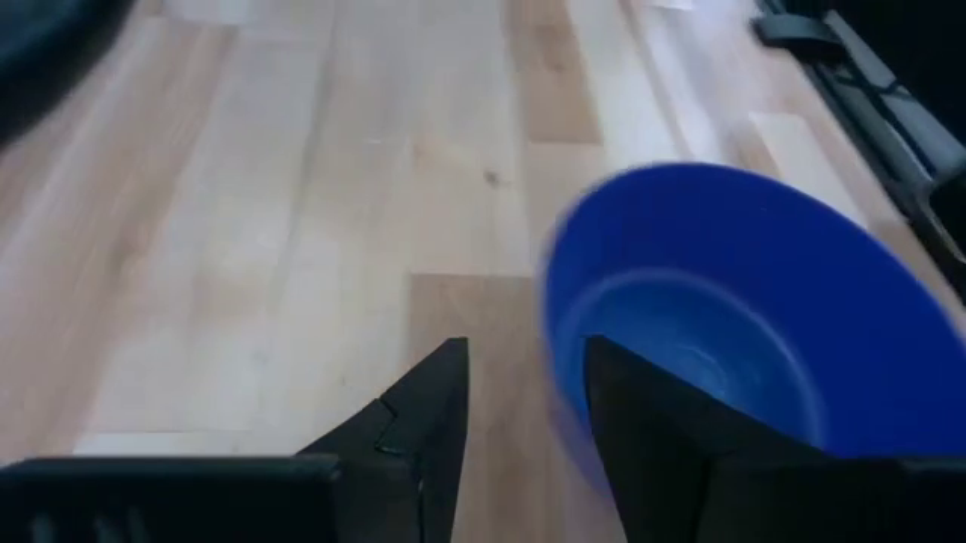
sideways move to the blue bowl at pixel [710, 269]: 74 mm right
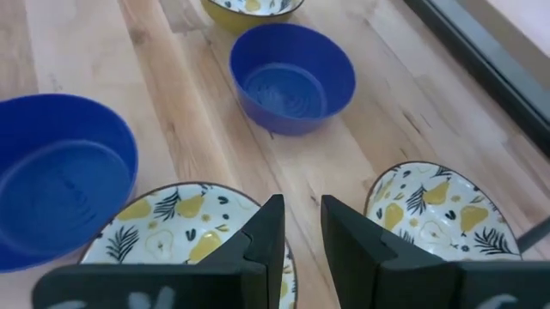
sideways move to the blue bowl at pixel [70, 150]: 174 mm left
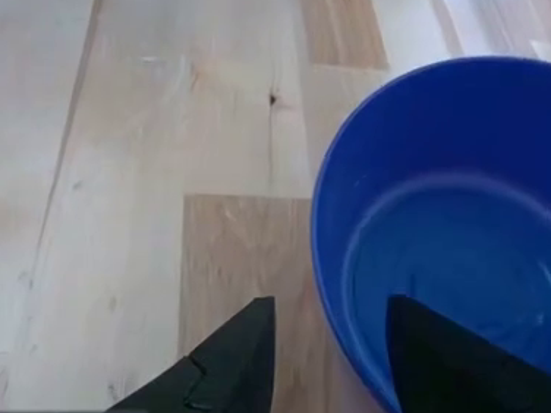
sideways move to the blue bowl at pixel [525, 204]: 76 mm right
